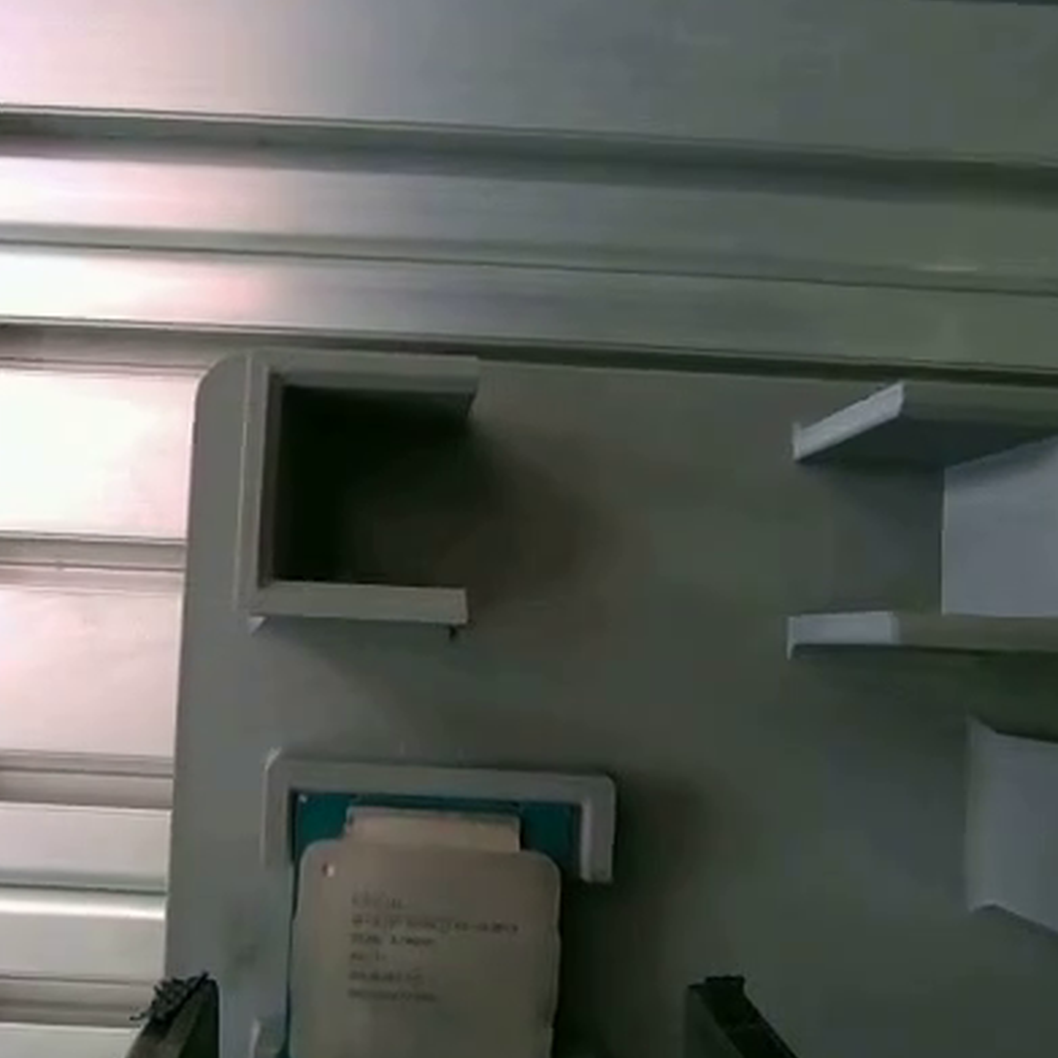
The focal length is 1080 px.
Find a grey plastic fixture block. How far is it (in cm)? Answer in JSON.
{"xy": [1024, 464], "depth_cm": 16.9}
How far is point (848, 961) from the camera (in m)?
0.19
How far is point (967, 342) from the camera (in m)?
0.20
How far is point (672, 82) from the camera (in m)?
0.20
